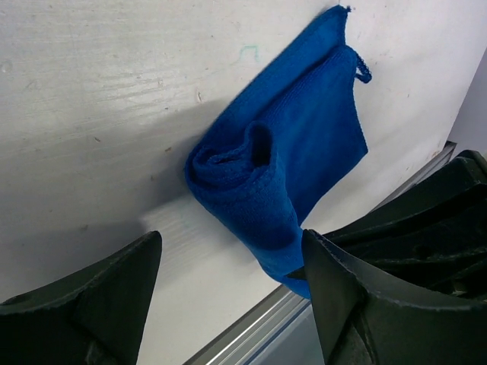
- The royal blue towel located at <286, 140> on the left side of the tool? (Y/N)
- N
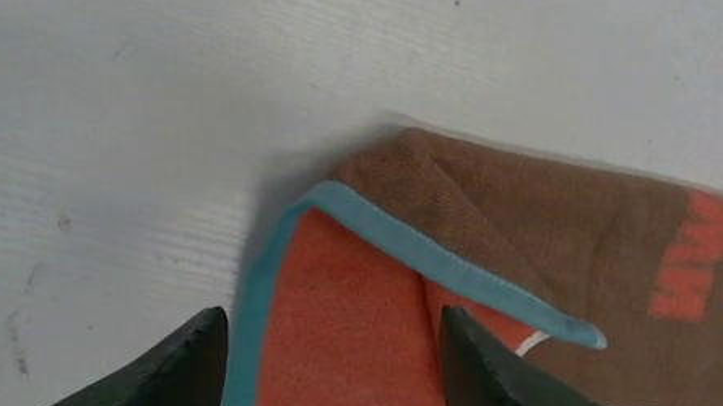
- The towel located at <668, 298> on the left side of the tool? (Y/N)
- N
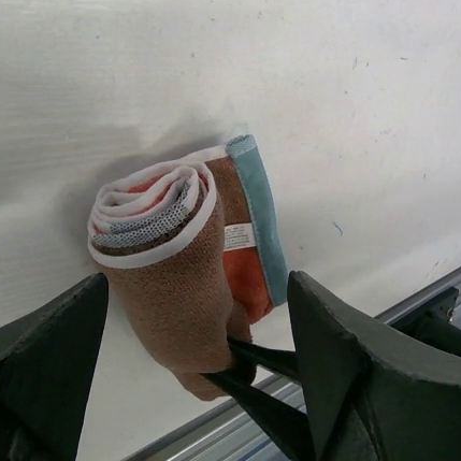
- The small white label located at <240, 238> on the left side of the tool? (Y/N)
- N
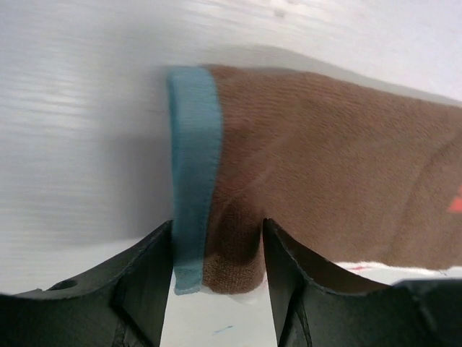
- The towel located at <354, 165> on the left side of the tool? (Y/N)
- N
